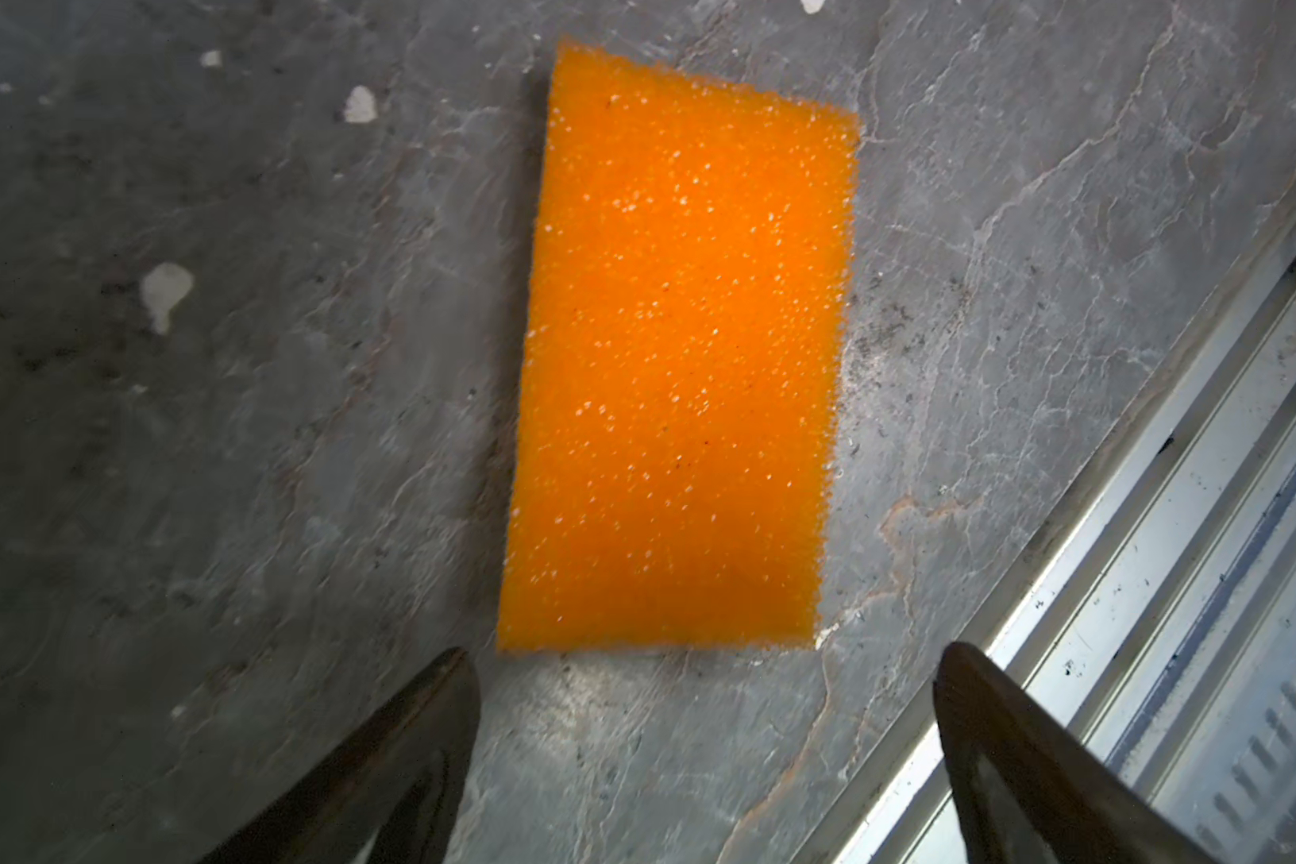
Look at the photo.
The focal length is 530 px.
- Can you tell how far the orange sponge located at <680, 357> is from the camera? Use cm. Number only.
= 11.3
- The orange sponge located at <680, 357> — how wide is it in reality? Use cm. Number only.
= 6.8
